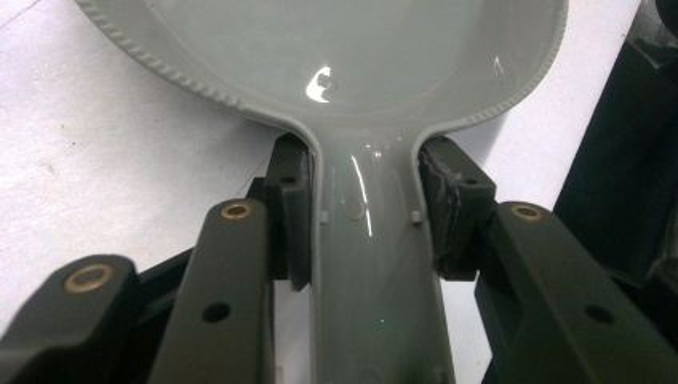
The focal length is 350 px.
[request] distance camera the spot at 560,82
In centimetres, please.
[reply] 16.4 centimetres or so.
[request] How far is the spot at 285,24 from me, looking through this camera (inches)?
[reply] 5.0 inches or so.
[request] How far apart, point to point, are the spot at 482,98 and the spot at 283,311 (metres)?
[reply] About 0.097 metres apart.
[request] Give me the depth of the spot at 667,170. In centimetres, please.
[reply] Close to 26.1 centimetres.
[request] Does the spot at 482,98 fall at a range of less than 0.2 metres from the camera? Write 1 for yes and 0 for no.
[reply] 1
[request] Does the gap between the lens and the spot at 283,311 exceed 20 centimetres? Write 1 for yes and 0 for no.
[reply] 0
